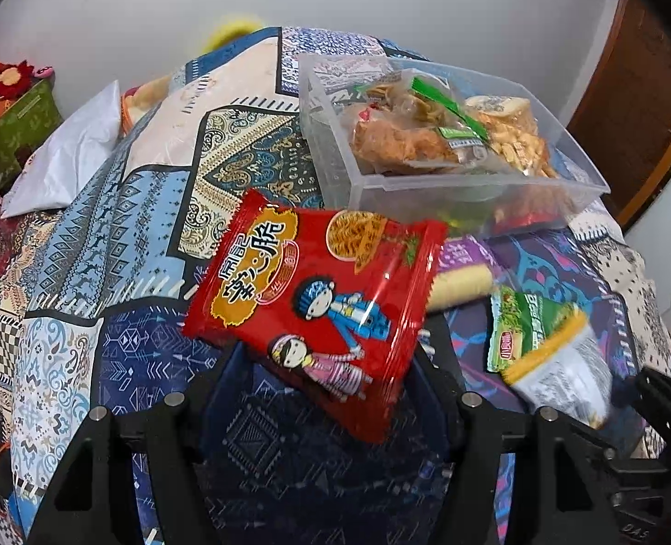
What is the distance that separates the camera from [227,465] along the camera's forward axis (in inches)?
4.08

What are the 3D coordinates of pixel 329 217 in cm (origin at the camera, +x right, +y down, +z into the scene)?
(-0.3, -2.5, 12.9)

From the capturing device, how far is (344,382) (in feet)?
0.314

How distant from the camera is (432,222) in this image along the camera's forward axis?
0.363ft

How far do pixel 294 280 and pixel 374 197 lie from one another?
5.0cm

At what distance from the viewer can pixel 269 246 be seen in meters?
0.136

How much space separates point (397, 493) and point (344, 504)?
2.4 cm

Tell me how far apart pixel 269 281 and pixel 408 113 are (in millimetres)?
134

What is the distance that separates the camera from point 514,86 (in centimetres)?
21.5

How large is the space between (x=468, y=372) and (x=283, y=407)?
0.096 meters

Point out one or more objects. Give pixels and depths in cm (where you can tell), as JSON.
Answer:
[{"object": "clear bin", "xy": [416, 190]}, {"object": "red noodle pack", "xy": [315, 295], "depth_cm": 11.3}, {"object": "patterned table", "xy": [94, 259], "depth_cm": 18.0}]

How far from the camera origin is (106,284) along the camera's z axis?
166mm

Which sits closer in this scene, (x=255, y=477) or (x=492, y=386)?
(x=255, y=477)

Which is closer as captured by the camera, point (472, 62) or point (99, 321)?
point (99, 321)

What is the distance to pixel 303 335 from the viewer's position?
107 millimetres

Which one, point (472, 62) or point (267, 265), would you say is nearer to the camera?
point (267, 265)

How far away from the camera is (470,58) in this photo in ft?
3.366

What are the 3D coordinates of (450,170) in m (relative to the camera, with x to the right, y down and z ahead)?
(0.055, -0.048, 0.121)
